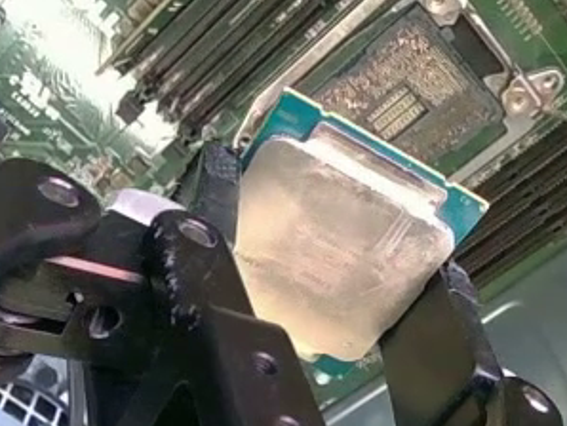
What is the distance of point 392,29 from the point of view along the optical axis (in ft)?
0.85

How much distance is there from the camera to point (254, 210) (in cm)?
14.1

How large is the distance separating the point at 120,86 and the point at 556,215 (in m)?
0.17

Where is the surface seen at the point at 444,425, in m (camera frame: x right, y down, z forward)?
(0.027, 0.035, 0.124)

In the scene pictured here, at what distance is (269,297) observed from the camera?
0.492ft

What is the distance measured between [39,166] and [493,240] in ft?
0.73

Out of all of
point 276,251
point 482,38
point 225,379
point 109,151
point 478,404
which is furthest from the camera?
point 109,151

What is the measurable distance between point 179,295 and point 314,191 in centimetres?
4.9

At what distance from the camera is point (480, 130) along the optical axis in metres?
0.27

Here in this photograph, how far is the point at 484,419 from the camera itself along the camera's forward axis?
0.11m

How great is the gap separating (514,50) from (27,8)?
0.16 meters

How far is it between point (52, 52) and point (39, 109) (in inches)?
0.86

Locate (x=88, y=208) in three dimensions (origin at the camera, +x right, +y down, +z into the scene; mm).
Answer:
(-27, -1, 105)

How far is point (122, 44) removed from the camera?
262 millimetres

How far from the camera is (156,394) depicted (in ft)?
0.30

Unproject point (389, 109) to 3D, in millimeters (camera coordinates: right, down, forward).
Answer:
(37, -36, 272)

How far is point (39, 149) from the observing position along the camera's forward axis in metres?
0.28

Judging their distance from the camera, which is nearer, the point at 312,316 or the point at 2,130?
the point at 312,316

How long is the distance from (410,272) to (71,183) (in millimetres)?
68

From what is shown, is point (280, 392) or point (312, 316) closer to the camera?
point (280, 392)

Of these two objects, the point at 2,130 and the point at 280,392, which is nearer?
the point at 280,392

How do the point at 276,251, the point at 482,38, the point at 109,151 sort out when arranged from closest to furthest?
the point at 276,251 < the point at 482,38 < the point at 109,151

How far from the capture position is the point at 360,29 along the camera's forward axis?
259 millimetres
